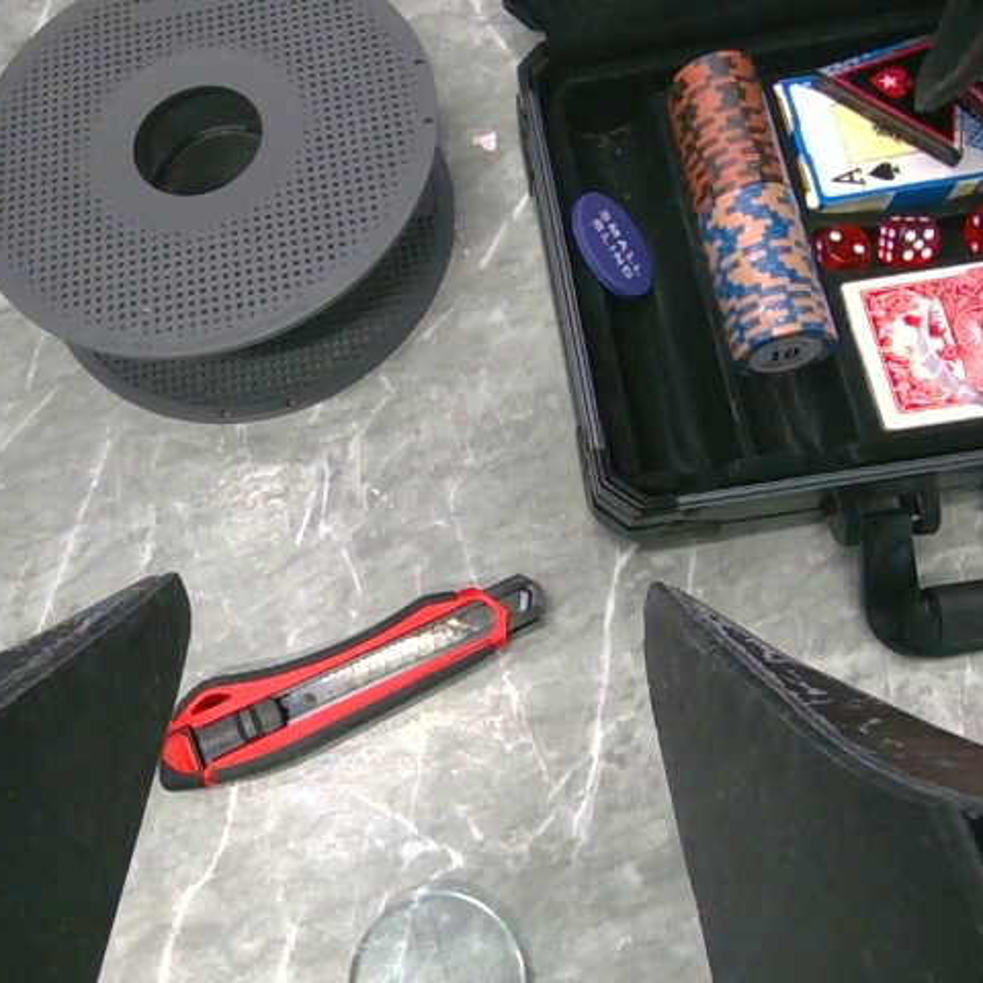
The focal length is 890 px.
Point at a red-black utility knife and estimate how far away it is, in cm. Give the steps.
Location: (254, 717)
Edges: (336, 646), (366, 724)
Size in the image = √((366 - 336)² + (724 - 646)²) = 84 px
Real size ≈ 3.2 cm
Distance from the camera = focal length × real size / size in the image = 890 × 3.2 / 84 = 33.9 cm
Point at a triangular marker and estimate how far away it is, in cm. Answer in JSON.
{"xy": [869, 82], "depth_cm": 37.2}
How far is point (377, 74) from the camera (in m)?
0.36
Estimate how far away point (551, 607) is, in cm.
35.5
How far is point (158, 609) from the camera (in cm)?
13.4
